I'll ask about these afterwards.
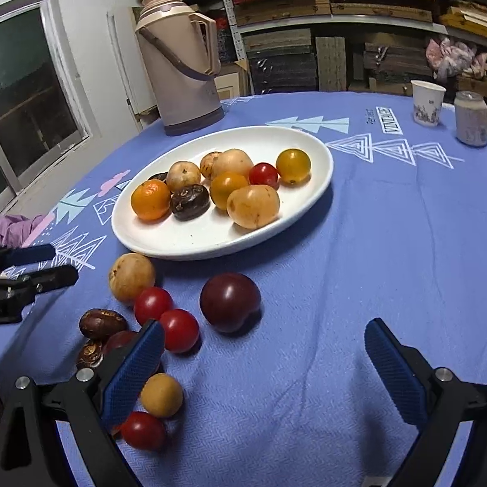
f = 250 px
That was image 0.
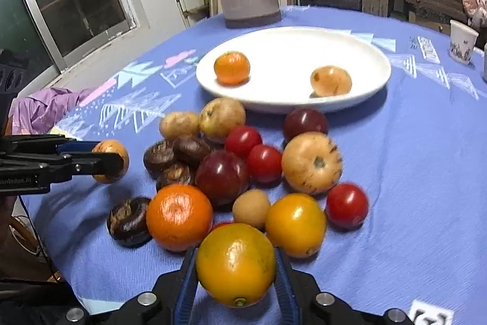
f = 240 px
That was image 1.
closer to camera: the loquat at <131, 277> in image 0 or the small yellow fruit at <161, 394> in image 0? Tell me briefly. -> The small yellow fruit is nearer.
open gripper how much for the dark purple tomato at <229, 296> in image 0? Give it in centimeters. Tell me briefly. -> Maybe 3.9 cm.
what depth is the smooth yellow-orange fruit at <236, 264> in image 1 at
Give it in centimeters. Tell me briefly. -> Roughly 9.6 cm.
